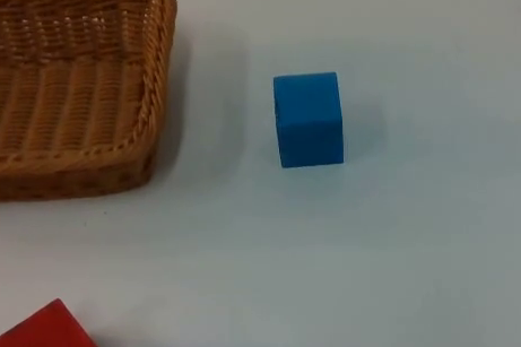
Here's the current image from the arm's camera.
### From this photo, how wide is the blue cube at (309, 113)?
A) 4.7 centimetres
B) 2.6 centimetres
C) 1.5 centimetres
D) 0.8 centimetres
A)

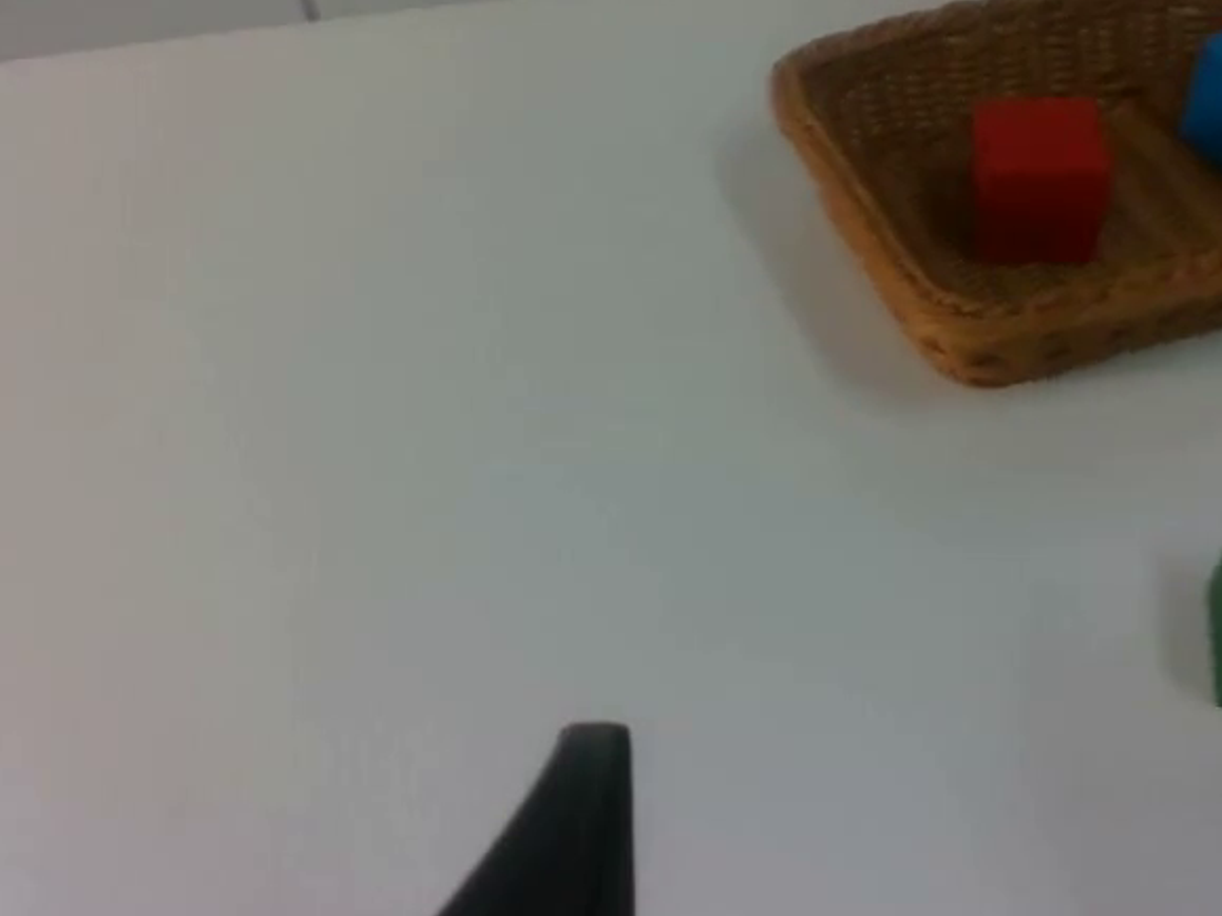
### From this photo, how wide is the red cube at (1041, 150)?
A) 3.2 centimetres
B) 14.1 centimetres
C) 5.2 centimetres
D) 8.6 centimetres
C)

